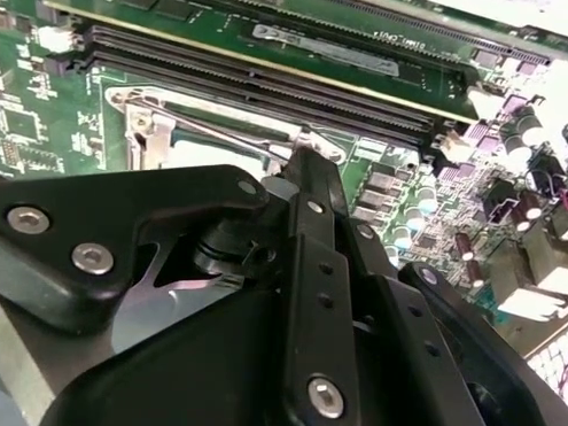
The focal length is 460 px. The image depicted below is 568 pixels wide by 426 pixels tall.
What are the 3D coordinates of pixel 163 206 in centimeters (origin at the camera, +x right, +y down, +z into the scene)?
(-2.4, -0.1, 9.1)

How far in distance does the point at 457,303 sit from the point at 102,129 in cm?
16.4

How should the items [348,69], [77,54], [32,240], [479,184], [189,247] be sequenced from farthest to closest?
[479,184] > [77,54] > [348,69] > [189,247] > [32,240]

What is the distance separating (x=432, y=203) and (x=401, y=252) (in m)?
0.042

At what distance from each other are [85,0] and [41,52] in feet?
0.189

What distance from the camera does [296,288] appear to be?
0.270ft

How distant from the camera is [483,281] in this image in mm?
226

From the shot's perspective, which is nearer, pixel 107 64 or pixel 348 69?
pixel 348 69

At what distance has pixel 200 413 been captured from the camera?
0.061 metres

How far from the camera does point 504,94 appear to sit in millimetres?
166

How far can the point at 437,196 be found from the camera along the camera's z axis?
206mm

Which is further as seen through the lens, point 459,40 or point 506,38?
point 459,40

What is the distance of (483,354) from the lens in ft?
0.334

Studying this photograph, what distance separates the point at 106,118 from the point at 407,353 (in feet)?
0.548

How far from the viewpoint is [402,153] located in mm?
191

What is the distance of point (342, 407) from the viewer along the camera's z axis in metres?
0.064

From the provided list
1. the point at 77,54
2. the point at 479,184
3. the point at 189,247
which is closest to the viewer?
the point at 189,247

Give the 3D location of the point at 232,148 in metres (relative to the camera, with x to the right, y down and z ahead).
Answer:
(-0.022, -0.027, 0.192)

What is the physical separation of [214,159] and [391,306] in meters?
0.124

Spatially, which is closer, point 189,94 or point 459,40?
point 459,40

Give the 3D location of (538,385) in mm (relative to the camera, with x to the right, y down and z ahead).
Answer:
(53, 36, 95)

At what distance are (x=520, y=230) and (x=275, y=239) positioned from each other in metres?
0.134

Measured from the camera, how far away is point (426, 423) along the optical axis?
0.070 m
